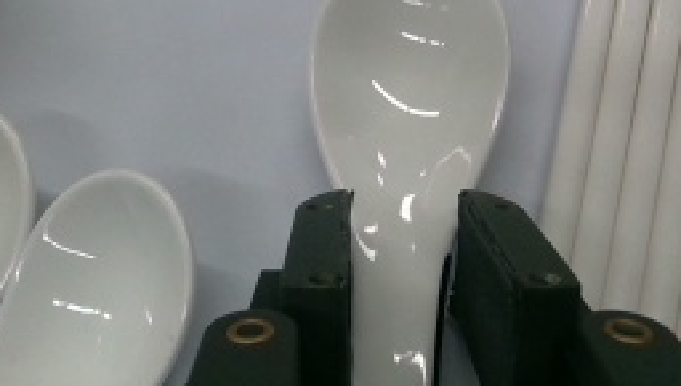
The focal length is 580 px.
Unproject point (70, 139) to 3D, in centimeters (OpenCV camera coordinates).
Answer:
(-7.1, -1.4, 15.3)

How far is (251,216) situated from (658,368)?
0.298 feet

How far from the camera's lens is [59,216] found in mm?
118

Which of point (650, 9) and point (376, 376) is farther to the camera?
point (650, 9)

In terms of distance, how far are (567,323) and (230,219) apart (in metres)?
0.083

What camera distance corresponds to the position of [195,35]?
162 millimetres

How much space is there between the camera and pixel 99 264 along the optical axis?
116 millimetres

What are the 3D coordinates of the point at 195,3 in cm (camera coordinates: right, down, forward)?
(-4.2, -5.4, 16.8)

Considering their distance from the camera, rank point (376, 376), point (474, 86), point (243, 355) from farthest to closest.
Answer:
point (474, 86), point (376, 376), point (243, 355)

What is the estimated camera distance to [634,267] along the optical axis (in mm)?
105

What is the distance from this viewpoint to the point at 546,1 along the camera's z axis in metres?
0.143

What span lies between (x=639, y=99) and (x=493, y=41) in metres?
0.035

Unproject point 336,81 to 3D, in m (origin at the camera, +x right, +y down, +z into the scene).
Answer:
(-0.001, -0.023, 0.119)

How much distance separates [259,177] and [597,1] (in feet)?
0.292

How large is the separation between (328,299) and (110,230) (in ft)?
0.200

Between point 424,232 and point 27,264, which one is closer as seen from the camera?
point 424,232

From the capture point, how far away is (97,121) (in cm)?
15.4

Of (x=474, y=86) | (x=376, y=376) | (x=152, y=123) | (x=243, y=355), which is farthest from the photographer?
(x=152, y=123)

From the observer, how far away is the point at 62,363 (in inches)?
4.46

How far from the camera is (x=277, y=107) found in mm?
145

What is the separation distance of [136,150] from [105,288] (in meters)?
0.044

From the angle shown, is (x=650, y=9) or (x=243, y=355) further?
(x=650, y=9)

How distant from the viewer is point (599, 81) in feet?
0.407
